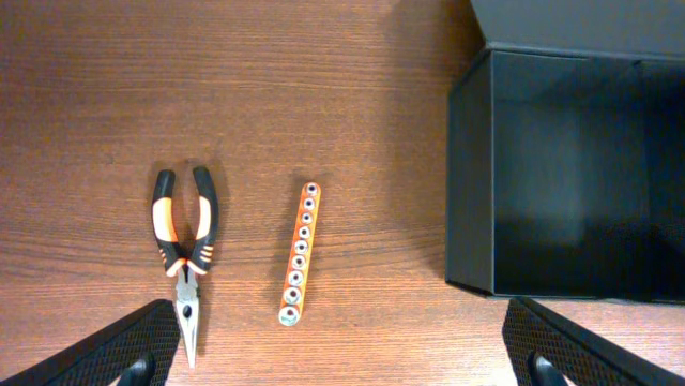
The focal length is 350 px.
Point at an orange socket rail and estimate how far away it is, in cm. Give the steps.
Position in the image: (307, 209)
Endpoints: (288, 325), (313, 183)
Span in the image = sqrt((313 - 288)^2 + (325 - 183)^2) = 144 px
Physical span ≈ 12.0 cm
Depth = focal length * physical span / span in the image = 350 * 12.0 / 144 = 29.2 cm
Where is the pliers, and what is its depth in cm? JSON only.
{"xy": [182, 266], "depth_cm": 28.9}
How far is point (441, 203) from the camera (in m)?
0.322
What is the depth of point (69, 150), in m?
0.312
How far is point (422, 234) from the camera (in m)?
0.318
